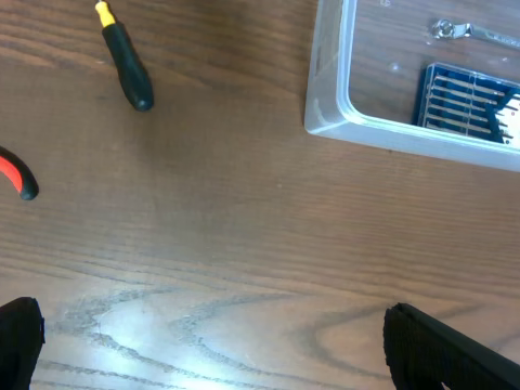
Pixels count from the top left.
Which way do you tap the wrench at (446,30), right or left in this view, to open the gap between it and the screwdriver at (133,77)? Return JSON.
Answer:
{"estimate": "right"}
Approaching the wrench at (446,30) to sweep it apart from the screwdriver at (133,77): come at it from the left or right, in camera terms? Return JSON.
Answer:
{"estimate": "left"}
